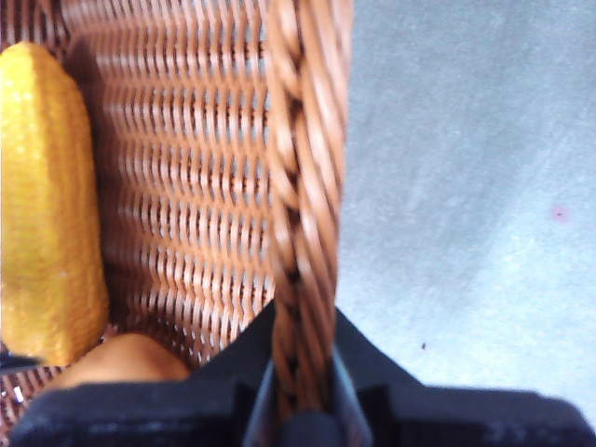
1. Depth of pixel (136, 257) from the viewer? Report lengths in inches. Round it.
8 in.
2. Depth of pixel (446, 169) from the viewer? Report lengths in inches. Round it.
12 in.
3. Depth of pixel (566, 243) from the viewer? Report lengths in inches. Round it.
12 in.
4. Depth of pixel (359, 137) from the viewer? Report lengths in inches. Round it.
12 in.
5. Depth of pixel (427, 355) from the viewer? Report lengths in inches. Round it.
12 in.
